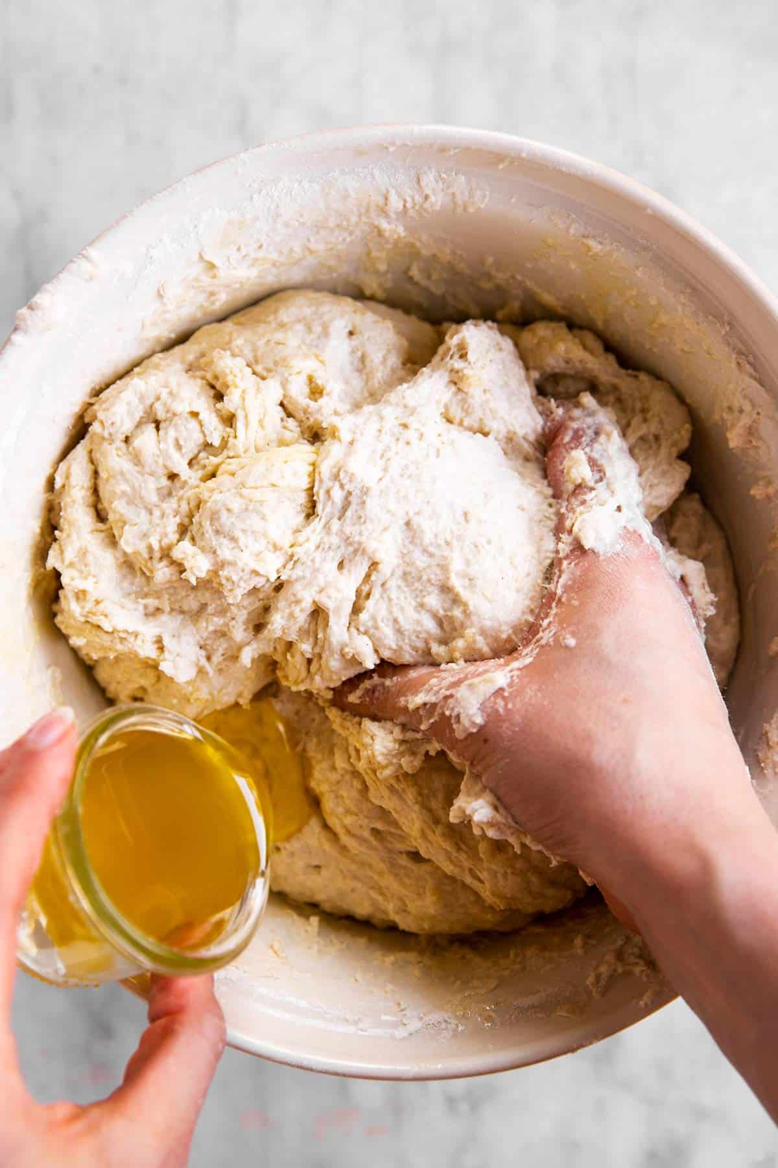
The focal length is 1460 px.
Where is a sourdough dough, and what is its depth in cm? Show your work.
Pixel: (353, 559)
Edge pixels: (245, 311), (511, 928)
Size in the image = sqrt((511 - 245)**2 + (928 - 311)**2) = 672 px
Physical size ~ 24.0 cm
Depth = focal length * physical size / size in the image = 1460 * 24.0 / 672 = 52.1 cm
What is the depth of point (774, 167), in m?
0.61
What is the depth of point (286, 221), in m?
0.52
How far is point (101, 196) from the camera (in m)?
0.61
